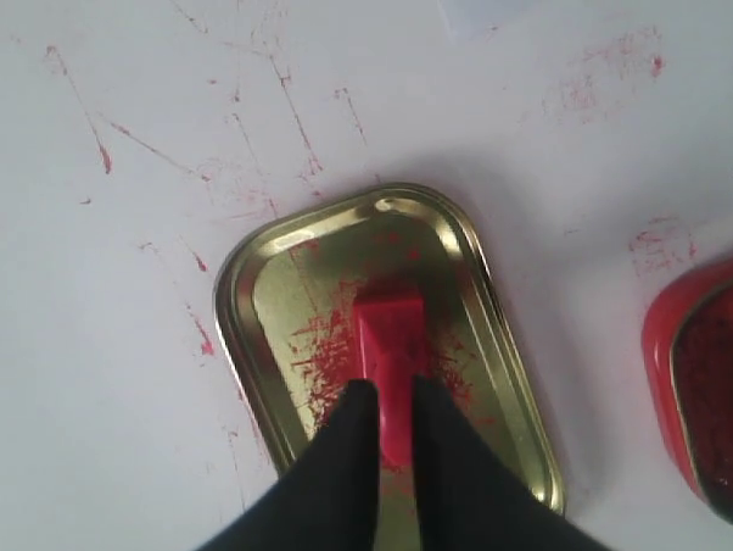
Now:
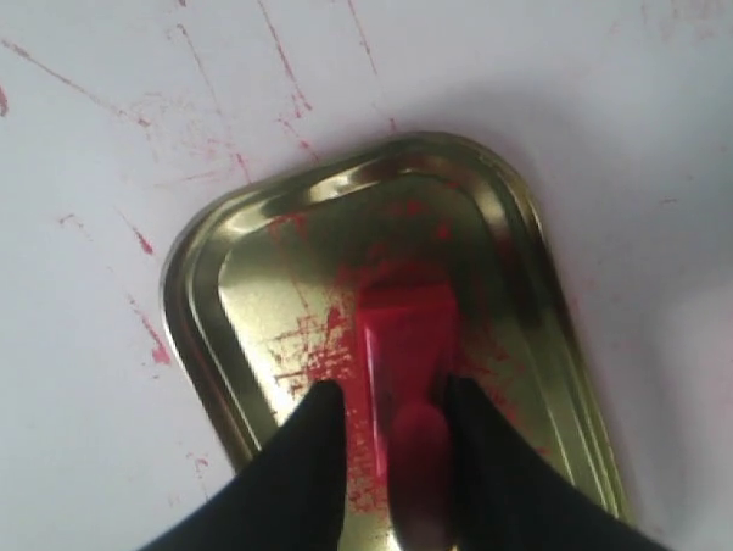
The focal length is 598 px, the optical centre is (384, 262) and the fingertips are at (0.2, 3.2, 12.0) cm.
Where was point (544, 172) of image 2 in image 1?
[483, 211]
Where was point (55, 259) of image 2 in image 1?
[135, 275]
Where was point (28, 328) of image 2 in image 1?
[110, 328]
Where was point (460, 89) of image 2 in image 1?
[424, 154]
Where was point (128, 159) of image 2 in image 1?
[193, 203]
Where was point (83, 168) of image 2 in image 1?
[160, 210]
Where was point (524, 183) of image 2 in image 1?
[469, 219]
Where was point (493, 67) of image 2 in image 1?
[446, 139]
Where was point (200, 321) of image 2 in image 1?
[238, 321]
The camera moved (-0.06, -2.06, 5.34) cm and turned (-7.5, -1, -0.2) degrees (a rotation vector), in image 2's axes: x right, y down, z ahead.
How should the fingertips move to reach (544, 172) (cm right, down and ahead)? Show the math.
In image 1: (483, 211)
Lens distortion: small
Corrected for the turn = (483, 211) rotated by (7.5, 1, 0.2) degrees = (496, 131)
Disparity in x = 496 - 544 = -48 px
Pixels from centre = 496 - 384 = 112 px
Depth = (focal length · move right - pixels from centre · move ahead) / disparity = (598 · (-0.06) - 112 · 5.34) / (-48) = (-35.88 - 598.08) / (-48) = -633.96 / (-48) = 13.2 cm
Right of the camera = (x - centre x) · depth / focal length = (544 - 384) · 13.2 / 598 = 3.5 cm
Down from the camera = (y - centre y) · depth / focal length = (172 - 262) · 13.2 / 598 = -2.0 cm
From the fingertips = (right, down, depth) - fingertips = (3.5, -2.0, 13.2) - (0.2, 3.2, 12.0) = (3.3, -5.2, 1.2) cm
Is that point where the fingertips would close? no
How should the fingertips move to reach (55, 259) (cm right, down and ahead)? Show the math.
In image 1: (135, 275)
Lens distortion: small
Corrected for the turn = (135, 275) rotated by (7.5, 1, 0.2) degrees = (146, 196)
Disparity in x = 146 - 55 = 91 px
Pixels from centre = 146 - 384 = -238 px
Depth = (focal length · move right - pixels from centre · move ahead) / disparity = (598 · (-0.06) - (-238) · 5.34) / 91 = (-35.88 - (-1270.92)) / 91 = 1235.04 / 91 = 13.6 cm
Right of the camera = (x - centre x) · depth / focal length = (55 - 384) · 13.6 / 598 = -7.5 cm
Down from the camera = (y - centre y) · depth / focal length = (259 - 262) · 13.6 / 598 = -0.1 cm
From the fingertips = (right, down, depth) - fingertips = (-7.5, -0.1, 13.6) - (0.2, 3.2, 12.0) = (-7.7, -3.3, 1.6) cm
Is that point where the fingertips would close? no
